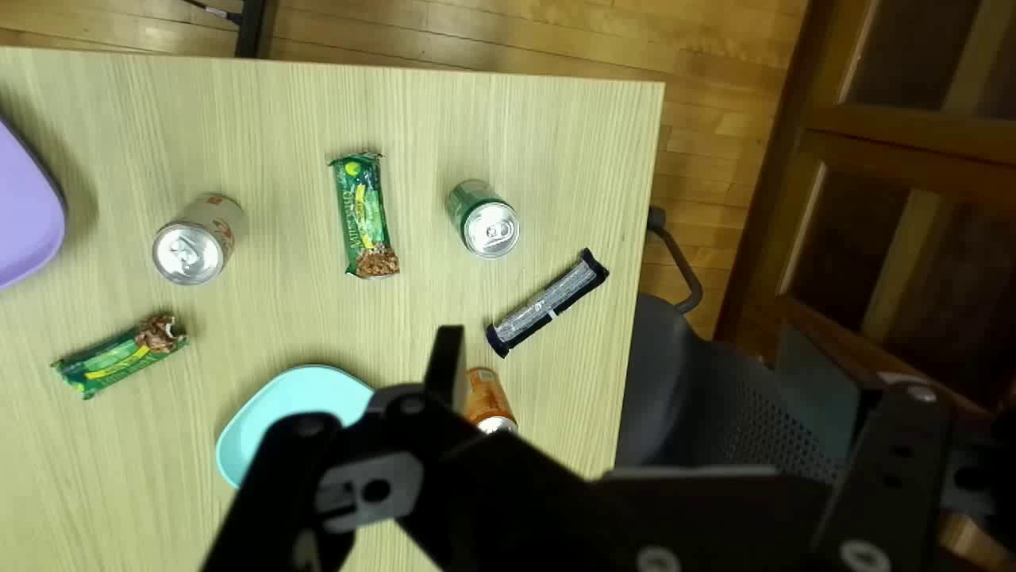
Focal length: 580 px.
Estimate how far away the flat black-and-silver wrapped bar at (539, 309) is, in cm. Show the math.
True size ≈ 15.8 cm
Edges: (492, 347), (598, 262)
Size in pixels = √((598 - 492)² + (347 - 262)²) = 136 px
Distance = focal length · true size / size in pixels = 580 · 15.8 / 136 = 67.4 cm
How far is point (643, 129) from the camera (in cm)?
63.5
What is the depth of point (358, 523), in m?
0.12
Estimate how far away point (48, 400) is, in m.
0.60
